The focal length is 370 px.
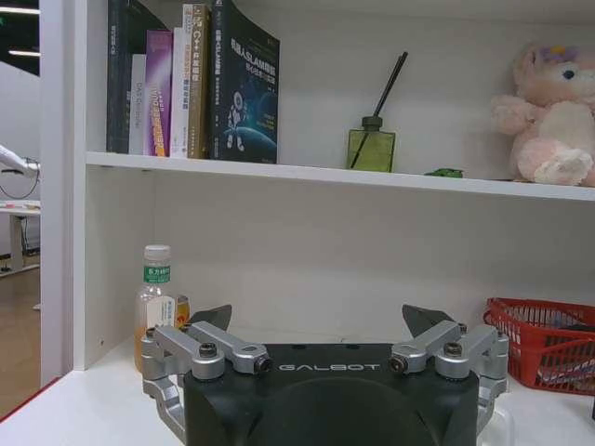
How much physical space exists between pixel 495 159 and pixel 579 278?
306mm

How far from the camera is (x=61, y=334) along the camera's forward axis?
0.82 meters

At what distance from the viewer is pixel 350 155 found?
70.8cm

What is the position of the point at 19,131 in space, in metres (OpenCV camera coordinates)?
(-3.078, -1.073, 4.006)

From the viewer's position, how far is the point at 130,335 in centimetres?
71.2

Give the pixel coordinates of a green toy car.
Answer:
[444, 173]

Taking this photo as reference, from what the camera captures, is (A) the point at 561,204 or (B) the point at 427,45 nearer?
(A) the point at 561,204

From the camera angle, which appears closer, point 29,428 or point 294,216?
point 29,428

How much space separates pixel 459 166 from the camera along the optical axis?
72.7cm

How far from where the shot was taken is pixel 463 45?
0.71m

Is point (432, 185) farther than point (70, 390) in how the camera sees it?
No

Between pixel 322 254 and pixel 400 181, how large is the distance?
33.2cm

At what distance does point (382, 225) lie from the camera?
75.9cm

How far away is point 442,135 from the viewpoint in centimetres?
73.4

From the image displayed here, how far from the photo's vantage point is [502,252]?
29.67 inches

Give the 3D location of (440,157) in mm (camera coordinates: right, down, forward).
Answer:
(287, -144, 739)

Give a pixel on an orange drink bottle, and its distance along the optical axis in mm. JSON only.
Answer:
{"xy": [153, 295], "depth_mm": 570}

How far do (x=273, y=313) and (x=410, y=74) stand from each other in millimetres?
565

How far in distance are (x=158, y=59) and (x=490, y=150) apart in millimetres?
637
